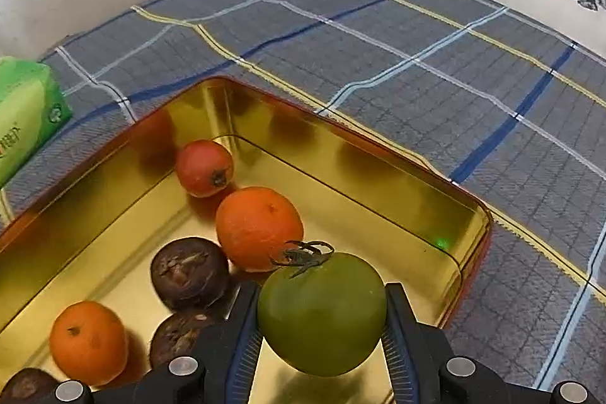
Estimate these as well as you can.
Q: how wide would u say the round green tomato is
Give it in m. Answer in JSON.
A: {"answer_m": 0.036}
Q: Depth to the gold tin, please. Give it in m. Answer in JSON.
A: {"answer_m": 0.192}
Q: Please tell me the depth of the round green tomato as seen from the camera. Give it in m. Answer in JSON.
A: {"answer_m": 0.100}
